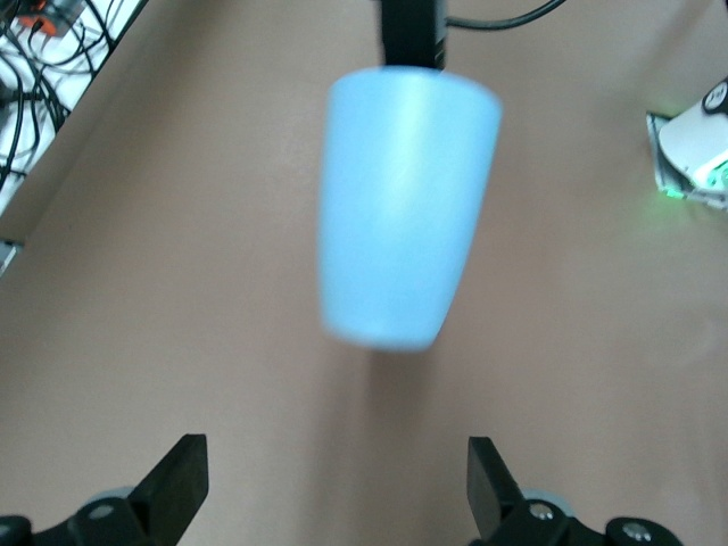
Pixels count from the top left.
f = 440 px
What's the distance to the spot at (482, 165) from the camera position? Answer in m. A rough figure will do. 0.25 meters
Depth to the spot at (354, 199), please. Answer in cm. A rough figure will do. 25 centimeters
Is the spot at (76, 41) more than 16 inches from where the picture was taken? yes
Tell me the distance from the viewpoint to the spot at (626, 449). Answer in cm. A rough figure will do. 58 centimeters
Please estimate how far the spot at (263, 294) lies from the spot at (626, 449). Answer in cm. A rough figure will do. 52 centimeters
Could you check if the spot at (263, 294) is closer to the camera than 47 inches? yes
